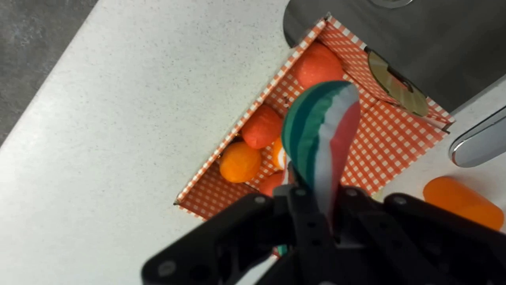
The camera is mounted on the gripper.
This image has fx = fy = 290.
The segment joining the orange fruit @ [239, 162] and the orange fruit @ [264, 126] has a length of 6.0 cm.
